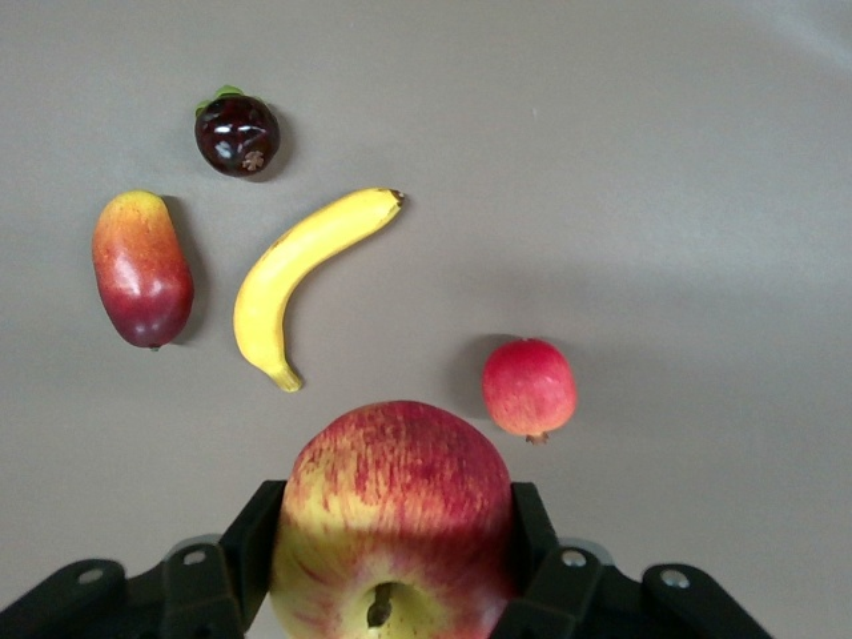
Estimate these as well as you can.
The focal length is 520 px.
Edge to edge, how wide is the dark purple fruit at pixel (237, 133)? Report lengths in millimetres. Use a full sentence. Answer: The dark purple fruit at pixel (237, 133) has a width of 59 mm.
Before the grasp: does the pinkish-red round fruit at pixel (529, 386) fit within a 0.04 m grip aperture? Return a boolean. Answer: False
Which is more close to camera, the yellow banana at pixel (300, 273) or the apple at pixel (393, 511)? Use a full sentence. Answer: Checking the yellow banana at pixel (300, 273) against the apple at pixel (393, 511), the one with less depth is the apple.
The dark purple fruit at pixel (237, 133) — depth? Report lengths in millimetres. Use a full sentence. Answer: Seen from the camera, the dark purple fruit at pixel (237, 133) lies at a depth of 372 mm.
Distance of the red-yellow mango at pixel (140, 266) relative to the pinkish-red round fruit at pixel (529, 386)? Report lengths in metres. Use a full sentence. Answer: The segment joining the pinkish-red round fruit at pixel (529, 386) and the red-yellow mango at pixel (140, 266) has a length of 0.305 m.
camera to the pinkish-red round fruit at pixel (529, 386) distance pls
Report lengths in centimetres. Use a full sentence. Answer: The pinkish-red round fruit at pixel (529, 386) sits 39.1 cm from the camera.
